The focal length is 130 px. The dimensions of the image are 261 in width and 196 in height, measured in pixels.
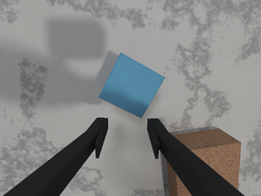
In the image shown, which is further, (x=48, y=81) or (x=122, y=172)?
(x=122, y=172)

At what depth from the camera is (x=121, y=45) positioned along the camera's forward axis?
0.503ft

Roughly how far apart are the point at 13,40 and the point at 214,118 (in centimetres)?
27.4

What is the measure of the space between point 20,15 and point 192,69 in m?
0.211

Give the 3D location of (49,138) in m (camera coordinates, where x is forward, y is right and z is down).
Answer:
(0.176, -0.112, 0.056)

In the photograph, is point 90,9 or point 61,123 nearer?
point 90,9

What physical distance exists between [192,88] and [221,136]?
0.233 ft

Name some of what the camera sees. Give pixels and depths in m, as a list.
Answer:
- block (131,85): 0.111 m

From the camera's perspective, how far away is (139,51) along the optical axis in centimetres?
15.6

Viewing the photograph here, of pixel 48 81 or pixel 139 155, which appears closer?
pixel 48 81

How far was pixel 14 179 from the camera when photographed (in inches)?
7.42

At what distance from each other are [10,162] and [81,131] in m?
0.113

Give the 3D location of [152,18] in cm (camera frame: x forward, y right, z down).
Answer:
(14.8, 2.6, -9.2)

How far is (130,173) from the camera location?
19.5 cm

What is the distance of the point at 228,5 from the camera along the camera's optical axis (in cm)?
14.8

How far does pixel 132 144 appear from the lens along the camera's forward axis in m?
0.184

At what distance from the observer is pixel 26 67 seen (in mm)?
154

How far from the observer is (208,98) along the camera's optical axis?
17.3 cm
